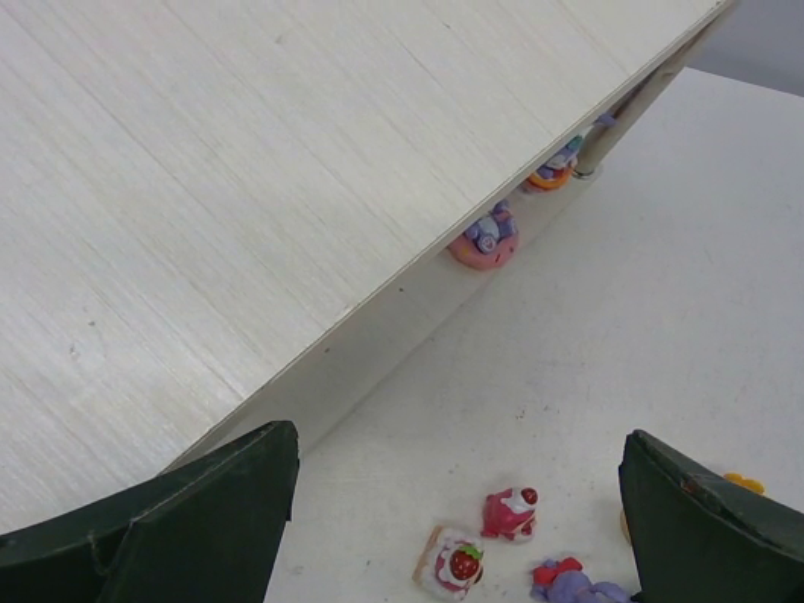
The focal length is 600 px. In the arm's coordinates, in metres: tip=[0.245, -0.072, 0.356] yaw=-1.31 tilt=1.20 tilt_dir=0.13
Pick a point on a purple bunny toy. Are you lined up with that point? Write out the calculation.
Purple bunny toy: pixel (563, 585)
Going straight down, the gripper lands at: (334, 515)
Error right in the image ≈ 0.173 m
Error up in the image ≈ -0.050 m
Image right, in the arm's axes = (cos(yaw), sin(yaw)) = (cos(-1.31), sin(-1.31)) = (0.258, -0.966)
Image up, in the arm's axes = (-sin(yaw), cos(yaw)) = (0.966, 0.258)
Move = error right × image right + error up × image up = 0.173 × (0.258, -0.966) + (-0.050) × (0.966, 0.258) = (-0.004, -0.180) m
New position = tip + move = (0.245, -0.072) + (-0.004, -0.180) = (0.241, -0.252) m
Distance to move = √((-0.004)² + (-0.180)²) = 0.180 m
Lined up (within 0.02 m)? 0.180 ≥ 0.02, so no
